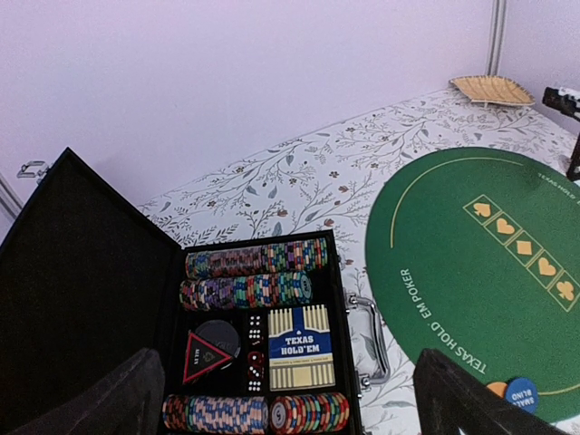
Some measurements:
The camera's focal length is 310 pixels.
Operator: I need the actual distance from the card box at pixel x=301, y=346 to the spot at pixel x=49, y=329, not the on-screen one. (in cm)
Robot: 24.6
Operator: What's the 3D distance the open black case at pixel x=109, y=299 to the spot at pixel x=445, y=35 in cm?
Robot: 82.5
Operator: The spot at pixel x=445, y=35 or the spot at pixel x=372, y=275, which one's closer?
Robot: spot at pixel x=372, y=275
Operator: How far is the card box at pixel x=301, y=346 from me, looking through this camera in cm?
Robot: 30.0
